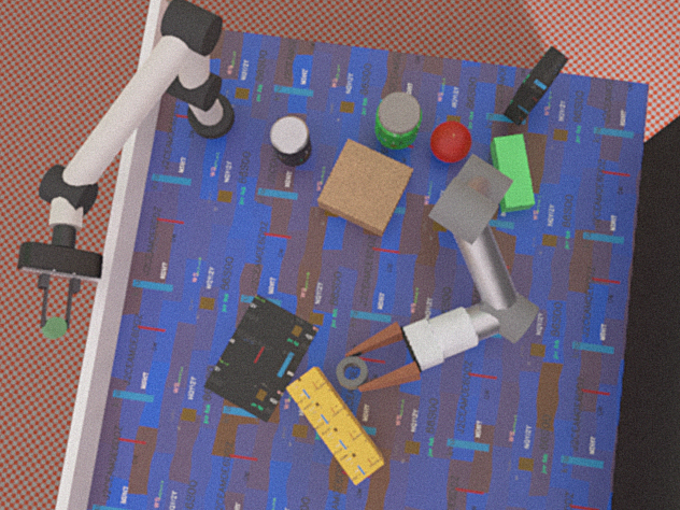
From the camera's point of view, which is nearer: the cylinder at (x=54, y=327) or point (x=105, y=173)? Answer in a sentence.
The cylinder at (x=54, y=327) sits closer.
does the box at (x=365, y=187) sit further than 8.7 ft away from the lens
no
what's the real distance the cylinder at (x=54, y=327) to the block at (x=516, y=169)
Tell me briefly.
Looks like 3.0 ft.
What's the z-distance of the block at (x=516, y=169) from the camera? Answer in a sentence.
It's roughly 5.0 ft from the lens.
